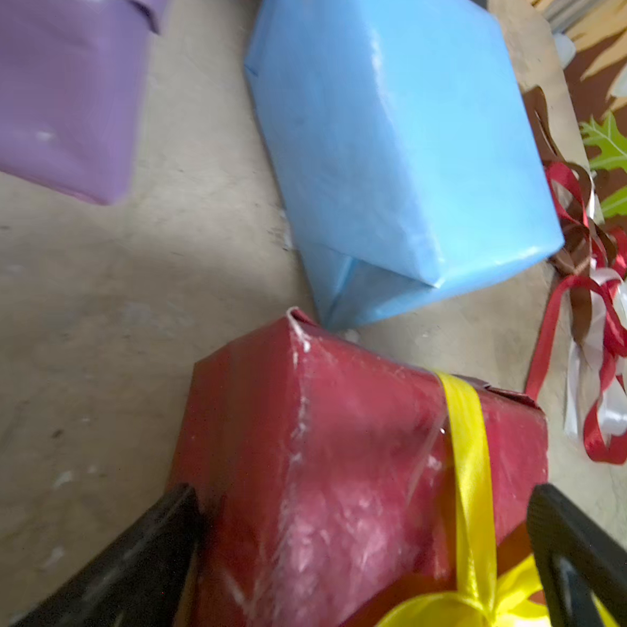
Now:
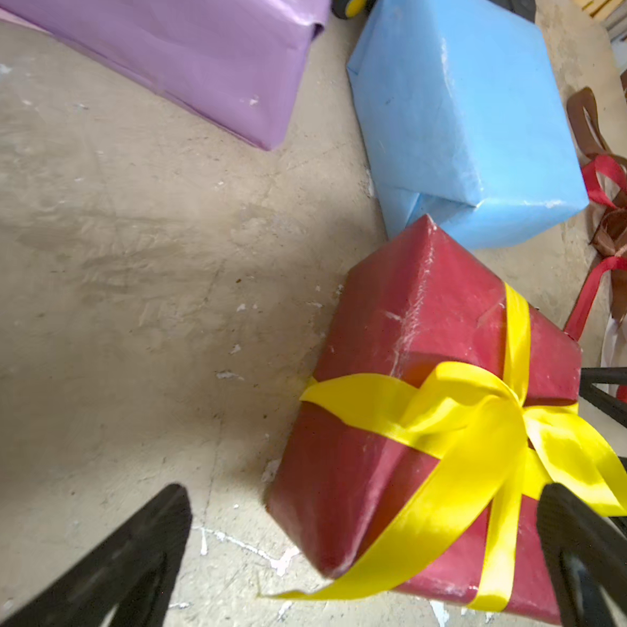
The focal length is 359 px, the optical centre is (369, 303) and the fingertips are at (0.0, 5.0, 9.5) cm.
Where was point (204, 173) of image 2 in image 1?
out of view
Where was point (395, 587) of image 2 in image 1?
out of view
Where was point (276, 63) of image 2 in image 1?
[68, 72]
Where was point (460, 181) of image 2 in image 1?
[409, 248]
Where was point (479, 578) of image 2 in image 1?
out of view
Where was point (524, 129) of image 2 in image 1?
[488, 159]
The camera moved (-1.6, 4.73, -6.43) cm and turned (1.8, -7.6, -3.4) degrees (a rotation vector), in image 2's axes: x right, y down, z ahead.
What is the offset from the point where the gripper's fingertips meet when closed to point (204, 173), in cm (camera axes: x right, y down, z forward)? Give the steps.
In image 1: out of view, so can't triangulate
Estimated depth ≈ 18.8 cm
Right of the camera ≈ -8.6 cm
Down from the camera ≈ -6.4 cm
Offset = (right, down, depth) - fingertips = (-8.6, -6.4, 18.8) - (0.0, 5.0, 9.5) = (-8.6, -11.4, 9.3) cm
Between the fingers? no
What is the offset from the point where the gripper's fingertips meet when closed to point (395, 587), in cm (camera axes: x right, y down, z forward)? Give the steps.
In image 1: out of view, so can't triangulate
Estimated depth ≈ 12.2 cm
Right of the camera ≈ 0.9 cm
Down from the camera ≈ 9.1 cm
Offset = (right, down, depth) - fingertips = (0.9, 9.1, 12.2) - (0.0, 5.0, 9.5) = (0.9, 4.1, 2.7) cm
Between the fingers? no
